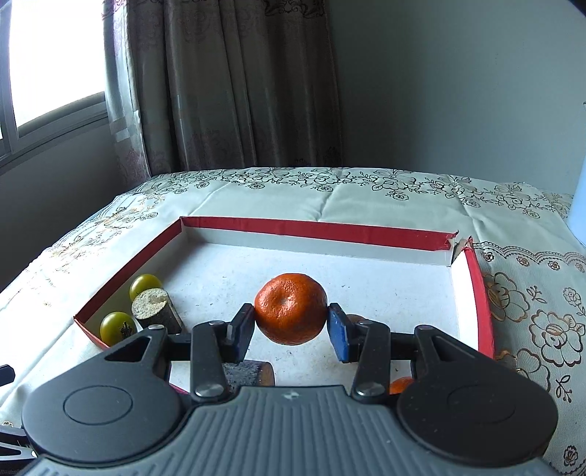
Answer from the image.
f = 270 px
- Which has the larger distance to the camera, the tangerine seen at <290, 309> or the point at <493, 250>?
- the point at <493, 250>
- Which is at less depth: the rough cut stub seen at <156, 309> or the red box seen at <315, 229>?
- the rough cut stub
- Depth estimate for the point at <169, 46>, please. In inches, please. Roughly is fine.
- approx. 21 inches
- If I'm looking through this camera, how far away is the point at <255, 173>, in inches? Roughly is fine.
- approx. 21 inches
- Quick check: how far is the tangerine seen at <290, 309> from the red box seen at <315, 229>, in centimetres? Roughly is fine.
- approx. 15 centimetres
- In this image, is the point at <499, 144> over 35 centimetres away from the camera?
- yes
